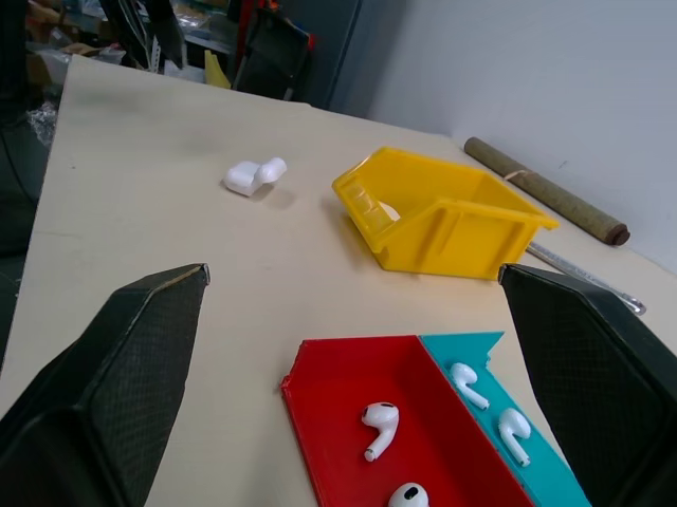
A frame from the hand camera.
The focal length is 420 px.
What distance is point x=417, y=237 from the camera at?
About 13.7 inches.
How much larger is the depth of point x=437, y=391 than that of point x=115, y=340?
About 6.7 inches.
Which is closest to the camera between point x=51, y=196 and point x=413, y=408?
Point x=413, y=408.
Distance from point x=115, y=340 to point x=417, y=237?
About 12.1 inches.
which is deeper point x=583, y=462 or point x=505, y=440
Point x=505, y=440.
